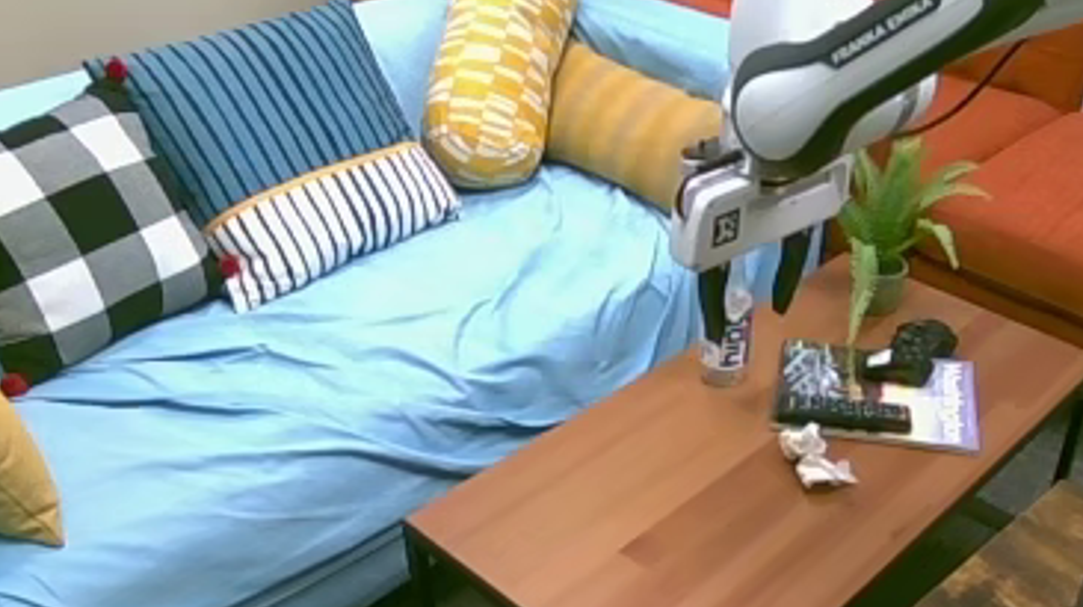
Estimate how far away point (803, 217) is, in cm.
108.0
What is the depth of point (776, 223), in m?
1.058
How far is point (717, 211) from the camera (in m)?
0.996
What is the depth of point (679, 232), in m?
1.005
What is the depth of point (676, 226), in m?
1.006
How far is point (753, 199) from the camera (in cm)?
102.4
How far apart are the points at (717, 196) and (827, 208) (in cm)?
15.6
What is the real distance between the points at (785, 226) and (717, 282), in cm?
8.3
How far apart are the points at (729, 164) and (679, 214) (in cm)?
6.1
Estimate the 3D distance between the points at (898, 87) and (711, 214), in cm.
24.0
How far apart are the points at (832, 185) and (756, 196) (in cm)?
10.1
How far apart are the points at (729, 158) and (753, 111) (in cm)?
14.8
